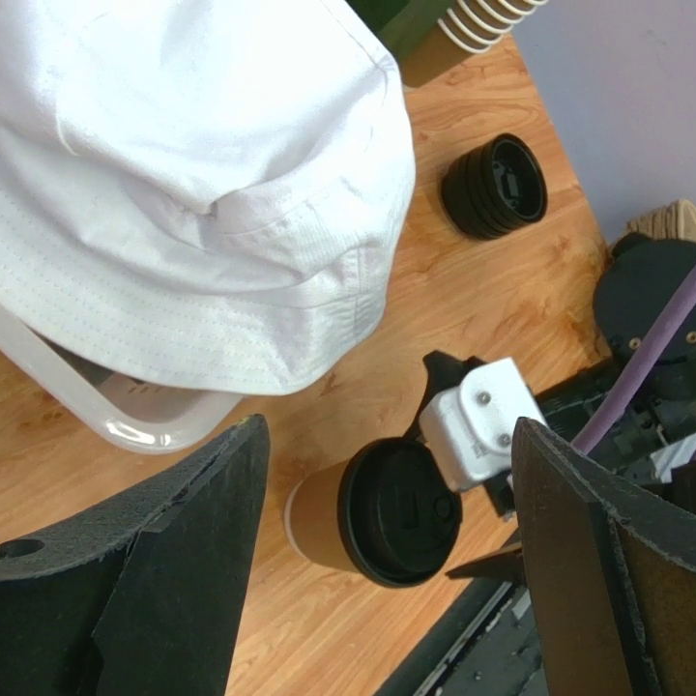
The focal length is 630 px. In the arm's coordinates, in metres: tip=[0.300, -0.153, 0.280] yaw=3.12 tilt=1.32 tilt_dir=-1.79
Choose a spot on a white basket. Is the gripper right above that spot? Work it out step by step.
White basket: pixel (132, 412)
Going straight down, the gripper lands at: (89, 524)
Gap right in the picture ≈ -0.011 m, ignoring height (the point only appears right of the landing spot because of the viewpoint)
Gap up in the picture ≈ 0.043 m
Picture right, in the arm's axes = (cos(yaw), sin(yaw)) = (cos(3.12), sin(3.12)) = (-1.000, 0.022)
Picture up, in the arm's axes = (-sin(yaw), cos(yaw)) = (-0.022, -1.000)
Move = gap right × picture right + gap up × picture up = -0.011 × (-1.000, 0.022) + 0.043 × (-0.022, -1.000) = (0.010, -0.043) m
Target = tip + move = (0.300, -0.153) + (0.010, -0.043) = (0.310, -0.196) m
Distance to move = √(0.010² + (-0.043)²) = 0.044 m
Lined up (within 0.02 m)? 0.044 ≥ 0.02, so no
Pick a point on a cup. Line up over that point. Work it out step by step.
Cup: pixel (372, 508)
Going straight down, the gripper lands at: (89, 524)
Gap right in the picture ≈ 0.127 m
Gap up in the picture ≈ 0.012 m
Picture right, in the arm's axes = (cos(yaw), sin(yaw)) = (cos(3.12), sin(3.12)) = (-1.000, 0.022)
Picture up, in the arm's axes = (-sin(yaw), cos(yaw)) = (-0.022, -1.000)
Move = gap right × picture right + gap up × picture up = 0.127 × (-1.000, 0.022) + 0.012 × (-0.022, -1.000) = (-0.127, -0.009) m
Target = tip + move = (0.300, -0.153) + (-0.127, -0.009) = (0.173, -0.162) m
Distance to move = √((-0.127)² + (-0.009)²) = 0.127 m
Lined up already (within 0.02 m)? 0.127 ≥ 0.02, so no
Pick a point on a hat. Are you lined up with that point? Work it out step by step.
Hat: pixel (145, 153)
Going straight down, the gripper lands at: (89, 524)
Gap right in the picture ≈ -0.047 m, ignoring height (the point only appears right of the landing spot because of the viewpoint)
Gap up in the picture ≈ 0.111 m
Picture right, in the arm's axes = (cos(yaw), sin(yaw)) = (cos(3.12), sin(3.12)) = (-1.000, 0.022)
Picture up, in the arm's axes = (-sin(yaw), cos(yaw)) = (-0.022, -1.000)
Move = gap right × picture right + gap up × picture up = -0.047 × (-1.000, 0.022) + 0.111 × (-0.022, -1.000) = (0.045, -0.112) m
Target = tip + move = (0.300, -0.153) + (0.045, -0.112) = (0.345, -0.265) m
Distance to move = √(0.045² + (-0.112)²) = 0.121 m
Lined up (within 0.02 m)? 0.121 ≥ 0.02, so no
